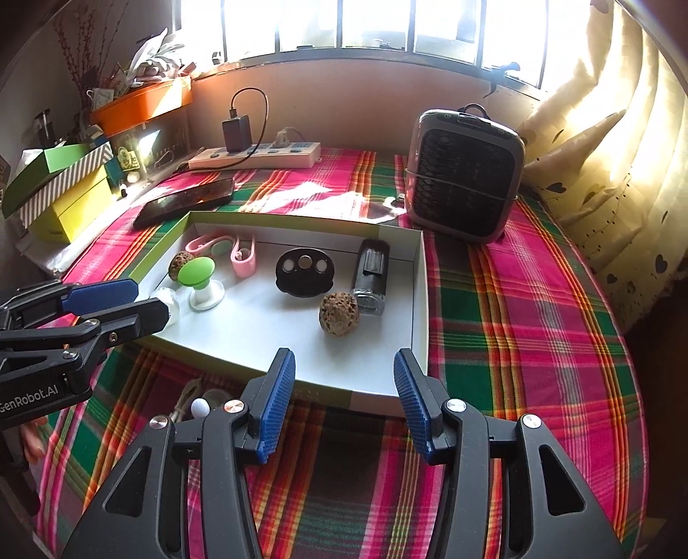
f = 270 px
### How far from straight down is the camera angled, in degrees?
approx. 45°

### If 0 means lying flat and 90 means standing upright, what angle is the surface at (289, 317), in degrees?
approx. 1°

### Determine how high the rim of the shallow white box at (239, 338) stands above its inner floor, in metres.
approx. 0.034 m

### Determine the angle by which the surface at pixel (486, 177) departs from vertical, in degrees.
approx. 7°

